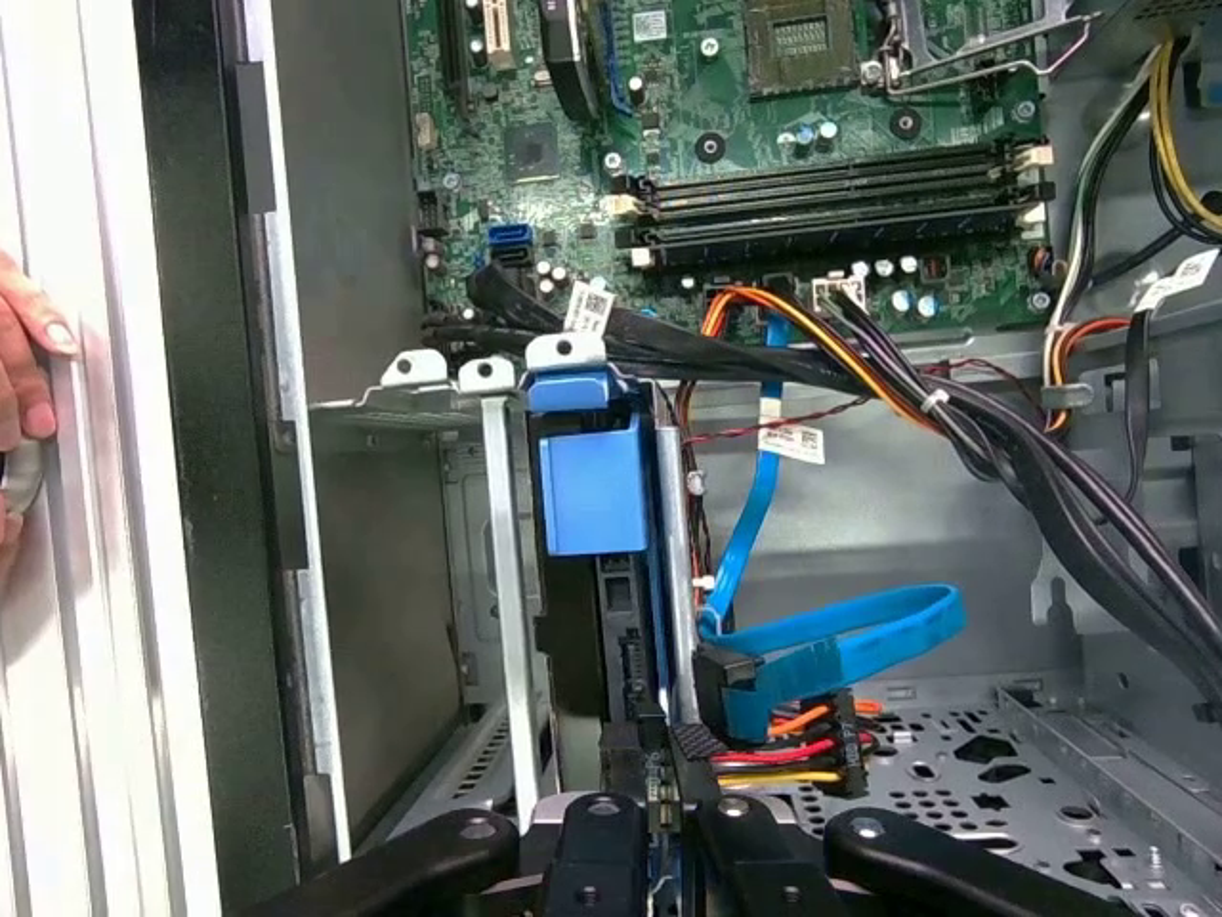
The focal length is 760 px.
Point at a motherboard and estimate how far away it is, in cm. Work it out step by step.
Position in the image: (655, 151)
Endpoints: (415, 166), (1045, 166)
Size in pixels = 1045 - 415 = 630 px
Physical size: about 24.1 cm
Distance from the camera = focal length * physical size / size in pixels = 760 * 24.1 / 630 = 29.1 cm
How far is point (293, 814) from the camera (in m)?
0.157
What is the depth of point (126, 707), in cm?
35.2
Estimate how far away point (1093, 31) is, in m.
0.260
